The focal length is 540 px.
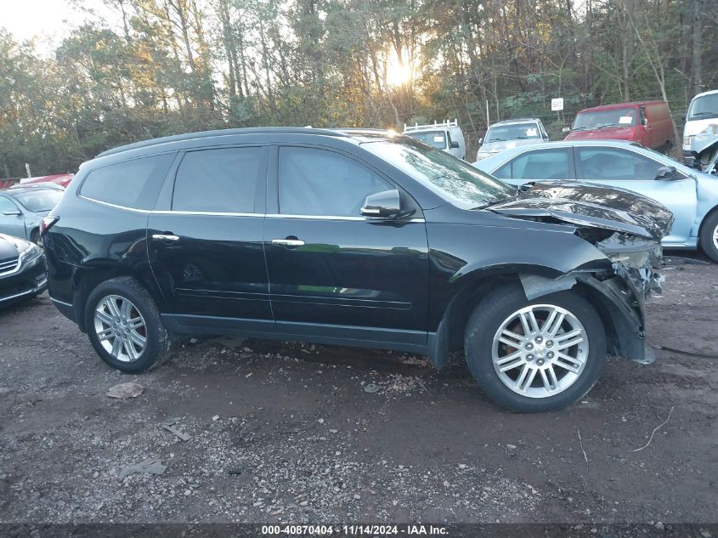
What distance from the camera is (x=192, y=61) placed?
2638cm

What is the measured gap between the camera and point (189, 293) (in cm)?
421

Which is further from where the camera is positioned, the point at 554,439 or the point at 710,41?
the point at 710,41

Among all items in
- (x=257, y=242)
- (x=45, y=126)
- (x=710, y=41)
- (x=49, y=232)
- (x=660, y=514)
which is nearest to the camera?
(x=660, y=514)

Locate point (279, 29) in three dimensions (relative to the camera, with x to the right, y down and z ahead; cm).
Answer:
(-360, -1081, 2441)

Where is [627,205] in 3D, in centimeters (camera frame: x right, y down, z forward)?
(202, -48, 407)

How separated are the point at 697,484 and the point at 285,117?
25.3 metres

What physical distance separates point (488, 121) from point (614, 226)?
21.4 m

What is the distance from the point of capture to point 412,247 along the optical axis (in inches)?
136

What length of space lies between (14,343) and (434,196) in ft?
15.7

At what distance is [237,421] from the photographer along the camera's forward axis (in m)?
3.67

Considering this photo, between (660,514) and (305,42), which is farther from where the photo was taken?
(305,42)

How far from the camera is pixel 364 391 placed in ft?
12.9

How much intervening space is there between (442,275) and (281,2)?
79.3 feet

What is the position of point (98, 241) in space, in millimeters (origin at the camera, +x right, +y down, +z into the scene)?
(-2149, -225, 4473)

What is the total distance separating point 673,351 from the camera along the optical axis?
4168mm

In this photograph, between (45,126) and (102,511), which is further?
(45,126)

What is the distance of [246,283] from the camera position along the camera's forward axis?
13.0 ft

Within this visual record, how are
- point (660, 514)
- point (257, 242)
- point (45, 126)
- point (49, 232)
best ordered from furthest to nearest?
1. point (45, 126)
2. point (49, 232)
3. point (257, 242)
4. point (660, 514)

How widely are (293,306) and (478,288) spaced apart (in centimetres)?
130

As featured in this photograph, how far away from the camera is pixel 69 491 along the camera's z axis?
3.05 m

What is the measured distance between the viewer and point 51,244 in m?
4.77

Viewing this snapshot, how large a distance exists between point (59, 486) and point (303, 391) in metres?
1.63
